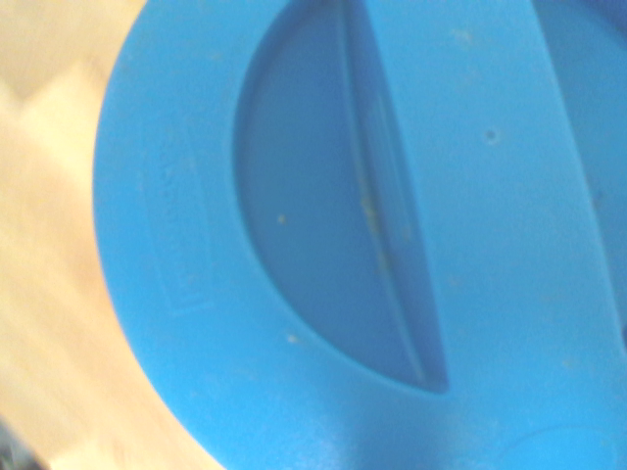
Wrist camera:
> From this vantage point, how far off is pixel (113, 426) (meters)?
0.417 meters
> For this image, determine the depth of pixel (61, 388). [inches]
16.3 inches
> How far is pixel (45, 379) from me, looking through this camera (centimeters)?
41.1 centimeters
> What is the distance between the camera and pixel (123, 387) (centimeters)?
41.4 centimeters
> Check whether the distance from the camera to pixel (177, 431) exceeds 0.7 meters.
no
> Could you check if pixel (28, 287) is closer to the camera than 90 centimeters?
yes
